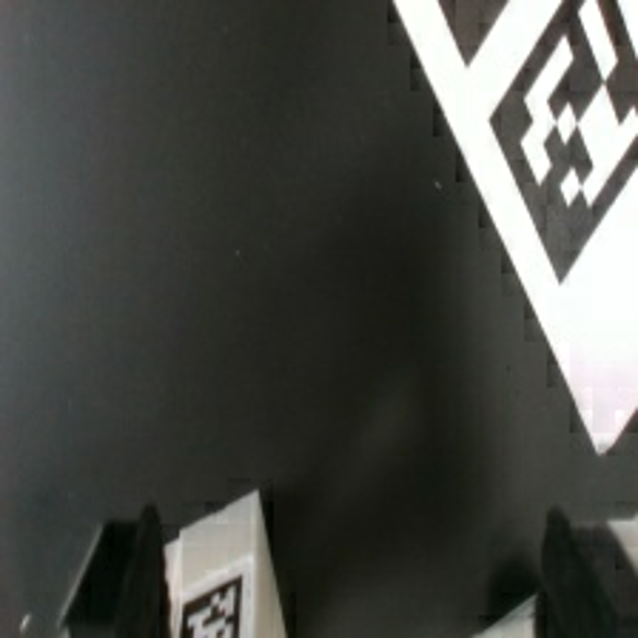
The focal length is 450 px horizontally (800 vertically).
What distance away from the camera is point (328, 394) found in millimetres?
170

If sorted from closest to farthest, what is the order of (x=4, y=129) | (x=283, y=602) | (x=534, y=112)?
(x=4, y=129), (x=534, y=112), (x=283, y=602)

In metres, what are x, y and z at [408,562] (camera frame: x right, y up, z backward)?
(0.035, -0.058, -0.187)

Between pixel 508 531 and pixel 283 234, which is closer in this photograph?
pixel 283 234

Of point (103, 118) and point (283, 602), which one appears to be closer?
point (103, 118)

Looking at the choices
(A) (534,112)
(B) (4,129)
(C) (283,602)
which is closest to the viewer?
(B) (4,129)

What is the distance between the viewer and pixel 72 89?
14.1 cm

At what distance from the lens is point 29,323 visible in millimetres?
152

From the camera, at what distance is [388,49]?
0.151 metres

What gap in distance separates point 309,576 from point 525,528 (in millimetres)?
92

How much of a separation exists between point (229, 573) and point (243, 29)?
0.101 m

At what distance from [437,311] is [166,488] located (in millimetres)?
108

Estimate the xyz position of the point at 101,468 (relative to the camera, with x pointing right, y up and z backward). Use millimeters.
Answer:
(-81, -31, -164)

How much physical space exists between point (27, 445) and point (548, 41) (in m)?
0.199

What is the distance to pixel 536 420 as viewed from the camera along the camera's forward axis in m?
0.183

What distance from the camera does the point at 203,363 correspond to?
16.2 centimetres

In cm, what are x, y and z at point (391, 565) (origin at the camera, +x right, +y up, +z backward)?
(2.8, -5.9, -18.6)

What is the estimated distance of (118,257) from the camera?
0.152 metres

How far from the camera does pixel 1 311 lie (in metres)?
0.150

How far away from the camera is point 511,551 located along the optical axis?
19.2 cm

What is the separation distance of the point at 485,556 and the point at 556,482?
0.034 meters

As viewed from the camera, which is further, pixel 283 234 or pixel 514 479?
pixel 514 479

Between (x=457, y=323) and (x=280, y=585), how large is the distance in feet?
0.299
